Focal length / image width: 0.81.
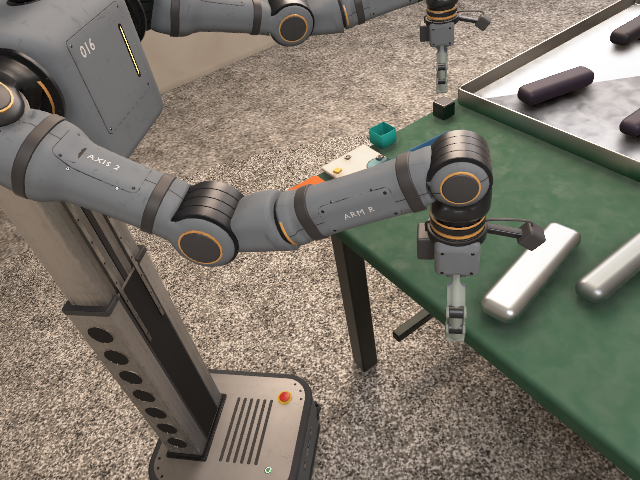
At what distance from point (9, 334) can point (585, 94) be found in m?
2.529

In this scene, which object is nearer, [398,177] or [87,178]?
[398,177]

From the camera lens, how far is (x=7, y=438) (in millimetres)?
1998

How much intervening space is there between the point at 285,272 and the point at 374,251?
48.43 inches

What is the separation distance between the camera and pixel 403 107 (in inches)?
131.45

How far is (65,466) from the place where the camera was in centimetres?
187.8

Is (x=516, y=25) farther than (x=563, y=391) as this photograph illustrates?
Yes

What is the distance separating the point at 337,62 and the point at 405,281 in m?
3.152

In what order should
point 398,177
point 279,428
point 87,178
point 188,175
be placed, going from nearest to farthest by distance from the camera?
1. point 398,177
2. point 87,178
3. point 279,428
4. point 188,175

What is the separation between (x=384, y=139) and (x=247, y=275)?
1.162 metres

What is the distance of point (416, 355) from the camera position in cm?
199.6

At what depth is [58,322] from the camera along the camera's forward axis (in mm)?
2406

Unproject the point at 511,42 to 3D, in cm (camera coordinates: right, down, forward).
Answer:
(138.5, -142.8, 377.3)

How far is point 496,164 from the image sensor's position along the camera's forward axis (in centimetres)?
140.4

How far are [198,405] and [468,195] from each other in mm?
1224

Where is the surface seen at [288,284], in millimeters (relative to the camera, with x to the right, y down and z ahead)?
(-143, 202, 2365)

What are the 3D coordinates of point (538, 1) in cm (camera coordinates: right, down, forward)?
(177.0, -193.2, 422.8)

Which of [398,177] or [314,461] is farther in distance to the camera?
[314,461]

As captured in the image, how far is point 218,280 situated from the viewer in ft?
8.038

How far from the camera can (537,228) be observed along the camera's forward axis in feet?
2.000

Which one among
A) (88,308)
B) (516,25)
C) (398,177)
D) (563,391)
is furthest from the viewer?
(516,25)

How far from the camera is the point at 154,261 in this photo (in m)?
2.615

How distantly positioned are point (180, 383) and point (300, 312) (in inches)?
34.54
